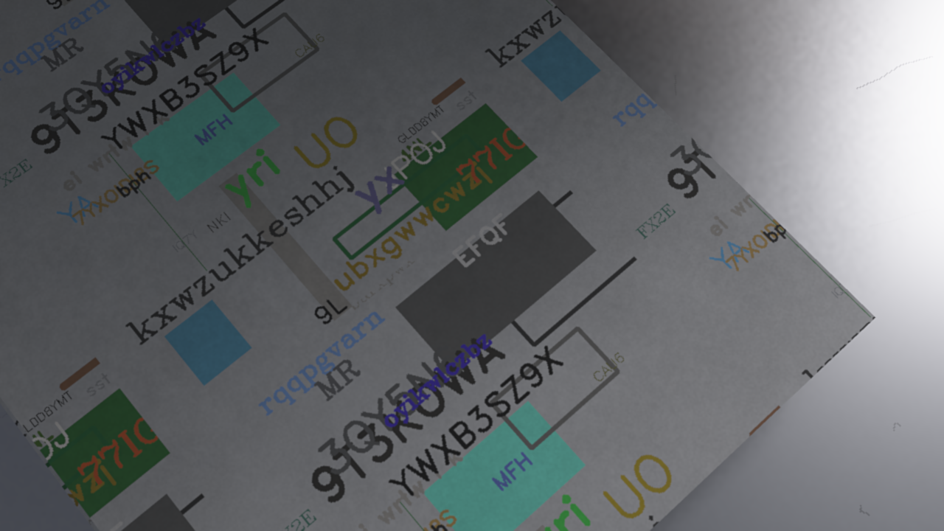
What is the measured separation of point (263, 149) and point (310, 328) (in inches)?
1.91

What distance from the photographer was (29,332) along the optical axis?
0.248m

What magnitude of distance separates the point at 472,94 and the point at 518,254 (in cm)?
4.5

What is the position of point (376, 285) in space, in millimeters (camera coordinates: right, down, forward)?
(-23, 5, 253)

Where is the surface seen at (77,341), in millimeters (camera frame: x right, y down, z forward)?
(-93, 18, 248)

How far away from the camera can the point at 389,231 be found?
258mm

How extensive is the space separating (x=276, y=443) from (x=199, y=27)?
112 millimetres

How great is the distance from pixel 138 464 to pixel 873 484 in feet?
0.589

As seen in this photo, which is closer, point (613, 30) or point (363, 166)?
point (363, 166)

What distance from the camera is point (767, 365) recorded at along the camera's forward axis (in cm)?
24.9

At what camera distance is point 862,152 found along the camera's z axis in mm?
296

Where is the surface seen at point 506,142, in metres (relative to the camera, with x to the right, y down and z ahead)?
(0.009, -0.031, 0.266)

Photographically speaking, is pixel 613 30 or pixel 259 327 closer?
pixel 259 327

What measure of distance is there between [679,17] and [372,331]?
0.136 meters

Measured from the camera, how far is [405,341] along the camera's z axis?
0.249 meters

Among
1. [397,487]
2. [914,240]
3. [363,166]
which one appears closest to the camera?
[397,487]

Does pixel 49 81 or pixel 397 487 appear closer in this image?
pixel 397 487

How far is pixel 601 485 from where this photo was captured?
0.785ft

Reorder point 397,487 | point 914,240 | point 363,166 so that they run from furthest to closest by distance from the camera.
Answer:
point 914,240
point 363,166
point 397,487

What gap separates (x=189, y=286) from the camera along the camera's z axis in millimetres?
253

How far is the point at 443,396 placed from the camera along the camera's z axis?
0.245m

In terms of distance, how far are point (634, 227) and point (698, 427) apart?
51 millimetres

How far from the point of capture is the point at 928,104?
0.301 meters
